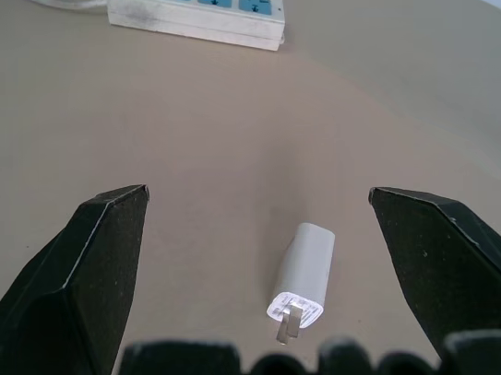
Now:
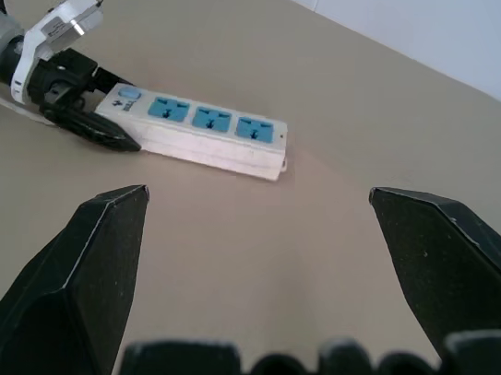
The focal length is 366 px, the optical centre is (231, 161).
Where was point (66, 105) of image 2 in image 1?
moved
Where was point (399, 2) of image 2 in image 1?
out of view
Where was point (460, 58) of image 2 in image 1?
out of view
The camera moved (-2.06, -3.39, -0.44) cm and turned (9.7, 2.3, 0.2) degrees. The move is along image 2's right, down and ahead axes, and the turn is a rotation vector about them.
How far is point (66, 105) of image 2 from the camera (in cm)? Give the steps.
Match in image 1: it moved, so can't triangulate
Depth by eye ≈ 32.8 cm
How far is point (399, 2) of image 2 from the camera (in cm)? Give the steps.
Match in image 1: out of view, so can't triangulate
Depth by eye ≈ 62.3 cm
